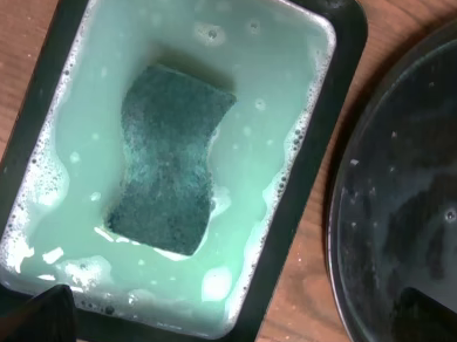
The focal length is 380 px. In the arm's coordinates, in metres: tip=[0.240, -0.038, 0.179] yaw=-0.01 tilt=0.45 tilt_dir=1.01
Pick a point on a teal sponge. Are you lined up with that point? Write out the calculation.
Teal sponge: pixel (168, 161)
Spot straight below the gripper: (170, 204)
Gap right in the picture: about -0.001 m
Gap up in the picture: about 0.029 m
Picture right, in the arm's axes = (cos(yaw), sin(yaw)) = (cos(-0.01), sin(-0.01)) = (1.000, -0.010)
Picture up, in the arm's axes = (-sin(yaw), cos(yaw)) = (0.010, 1.000)
Move = gap right * picture right + gap up * picture up = -0.001 * (1.000, -0.010) + 0.029 * (0.010, 1.000) = (-0.001, 0.029) m
Target = tip + move = (0.240, -0.038) + (-0.001, 0.029) = (0.239, -0.009) m
Distance to move = sqrt((-0.001)^2 + 0.029^2) = 0.029 m
Lined up (within 0.02 m)? 0.029 >= 0.02, so no
